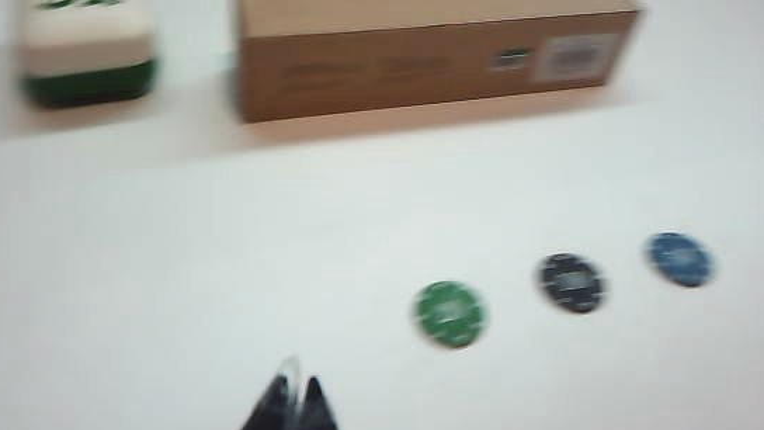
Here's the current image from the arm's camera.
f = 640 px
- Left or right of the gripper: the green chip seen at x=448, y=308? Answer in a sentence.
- To bring the tool in line with the green chip seen at x=448, y=308, nudge it right.
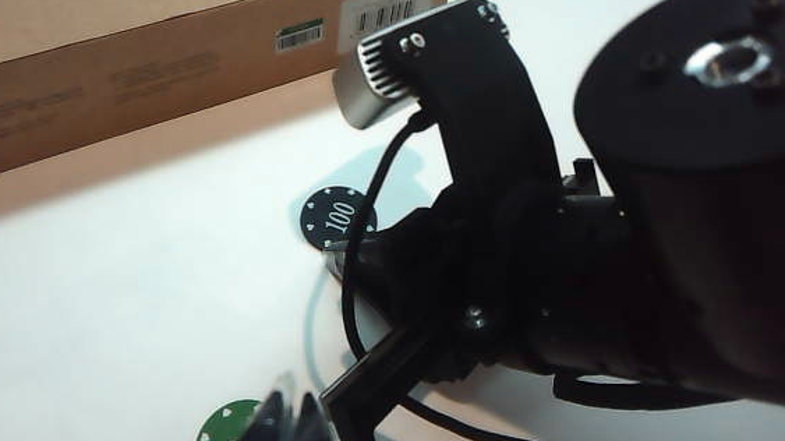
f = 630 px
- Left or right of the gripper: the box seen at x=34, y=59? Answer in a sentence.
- To bring the tool in line with the box seen at x=34, y=59, nudge it left.
